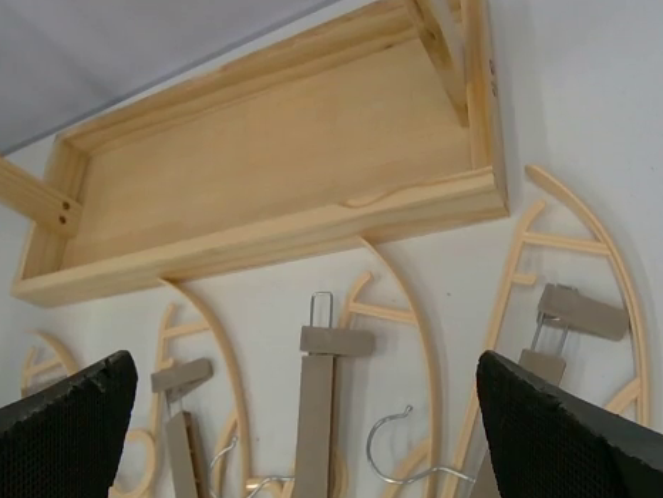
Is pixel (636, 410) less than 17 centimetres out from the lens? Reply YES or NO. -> NO.
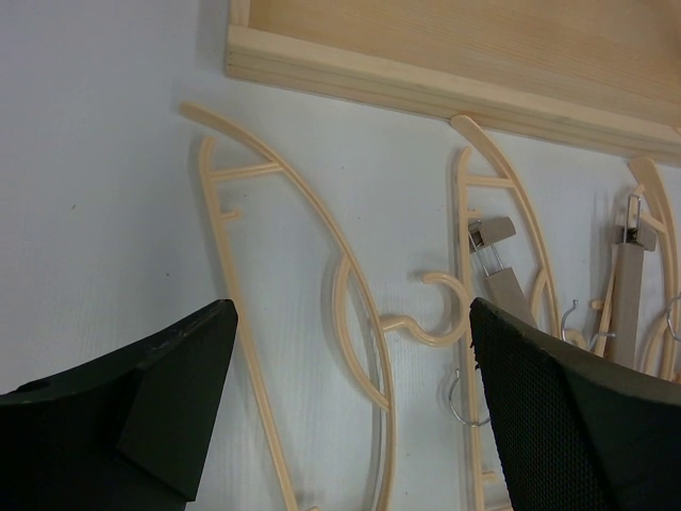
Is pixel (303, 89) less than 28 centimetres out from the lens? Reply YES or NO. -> NO.
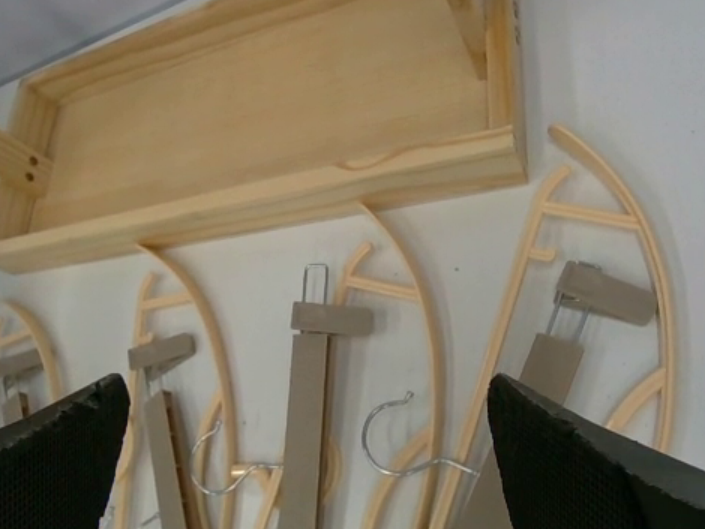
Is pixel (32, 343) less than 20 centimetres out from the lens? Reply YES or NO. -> NO.
